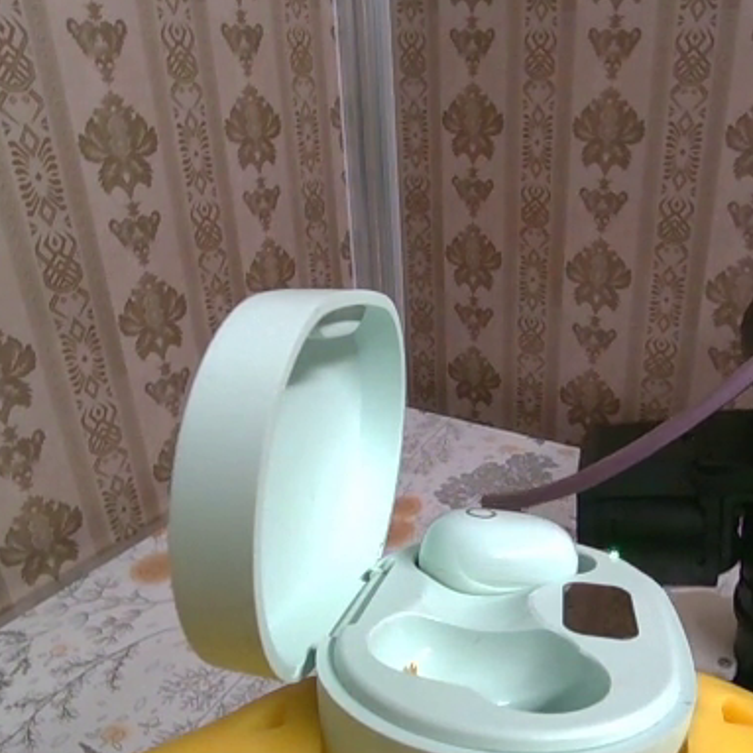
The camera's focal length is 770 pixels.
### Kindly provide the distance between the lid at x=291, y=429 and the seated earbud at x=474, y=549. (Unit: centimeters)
Estimated: 2.8 centimeters.

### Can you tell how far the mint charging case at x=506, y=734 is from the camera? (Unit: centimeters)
6.8 centimeters.

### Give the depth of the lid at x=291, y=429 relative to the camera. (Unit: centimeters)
9.7 centimeters or so.

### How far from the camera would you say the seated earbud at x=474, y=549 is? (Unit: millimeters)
It's roughly 94 millimeters from the lens.

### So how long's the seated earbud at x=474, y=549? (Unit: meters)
That's around 0.020 meters.

